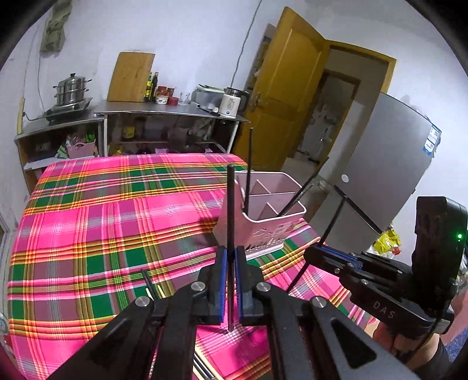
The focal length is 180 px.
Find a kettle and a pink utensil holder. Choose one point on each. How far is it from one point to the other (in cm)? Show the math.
Kettle: pixel (234, 102), depth ≈ 120.4 cm
Pink utensil holder: pixel (260, 231), depth ≈ 29.8 cm
Offset across the image ≈ 82.0 cm
Depth offset = 120.4 − 29.8 = 90.6 cm
Distance = √(offset across the image² + depth offset²) = √(82.0² + 90.6²) = 122.2 cm
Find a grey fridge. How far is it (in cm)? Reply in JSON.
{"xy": [377, 155], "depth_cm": 80.1}
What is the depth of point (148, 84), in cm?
111.2
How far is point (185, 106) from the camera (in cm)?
129.9
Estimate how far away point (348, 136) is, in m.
2.315
